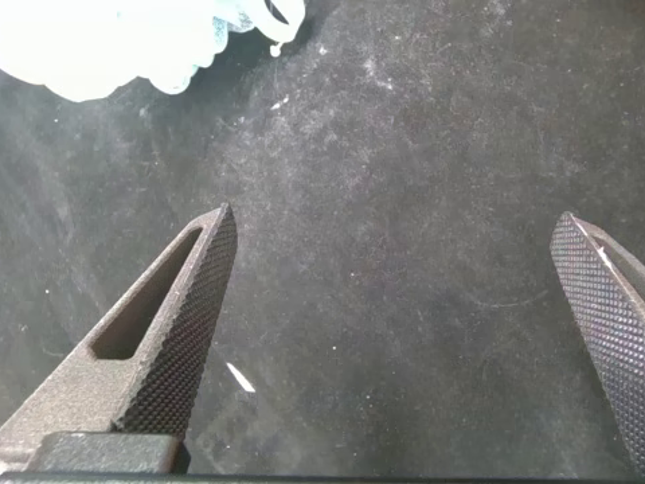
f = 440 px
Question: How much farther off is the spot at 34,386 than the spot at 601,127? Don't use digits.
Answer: one hundred forty-nine millimetres

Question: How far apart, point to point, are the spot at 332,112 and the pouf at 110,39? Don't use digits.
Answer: one hundred nineteen millimetres

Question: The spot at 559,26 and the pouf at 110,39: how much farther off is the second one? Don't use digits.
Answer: fifty-eight millimetres

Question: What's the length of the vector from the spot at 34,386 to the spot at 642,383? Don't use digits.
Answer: three hundred fifty-five millimetres

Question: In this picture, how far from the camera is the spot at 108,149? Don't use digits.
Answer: three hundred millimetres

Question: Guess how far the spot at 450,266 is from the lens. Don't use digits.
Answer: one hundred eighty-seven millimetres

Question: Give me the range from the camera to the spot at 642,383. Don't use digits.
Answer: seventy-nine millimetres

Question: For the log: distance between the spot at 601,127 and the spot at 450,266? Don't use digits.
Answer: eighty-two millimetres

